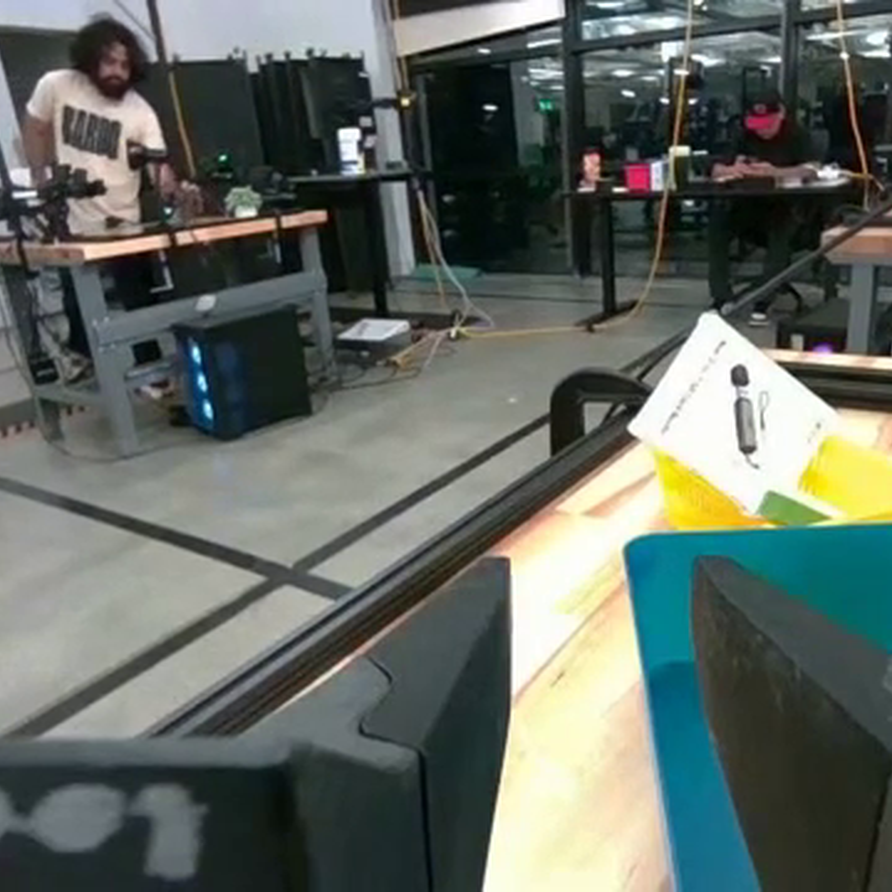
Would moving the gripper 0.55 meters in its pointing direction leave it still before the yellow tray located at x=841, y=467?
no
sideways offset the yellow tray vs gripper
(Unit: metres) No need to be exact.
0.18 meters right
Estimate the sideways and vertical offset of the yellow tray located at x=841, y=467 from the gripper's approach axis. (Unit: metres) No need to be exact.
0.18 meters right, then 0.13 meters down
